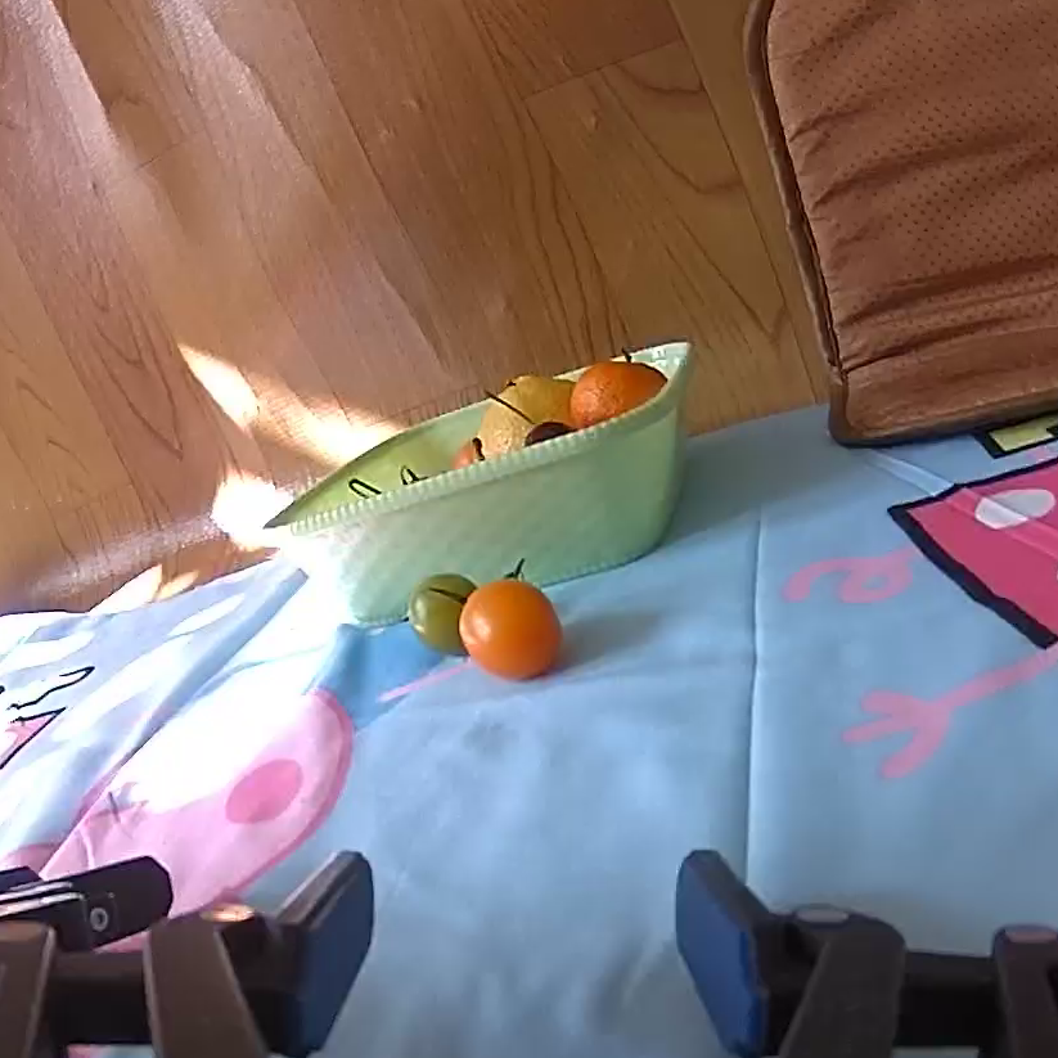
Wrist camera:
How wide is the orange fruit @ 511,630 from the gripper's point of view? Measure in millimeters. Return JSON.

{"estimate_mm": 31}

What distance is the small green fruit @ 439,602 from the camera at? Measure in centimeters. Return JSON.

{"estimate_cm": 32.3}

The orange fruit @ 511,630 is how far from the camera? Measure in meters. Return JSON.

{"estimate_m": 0.284}

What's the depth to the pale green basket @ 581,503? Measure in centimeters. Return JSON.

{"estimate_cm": 33.4}

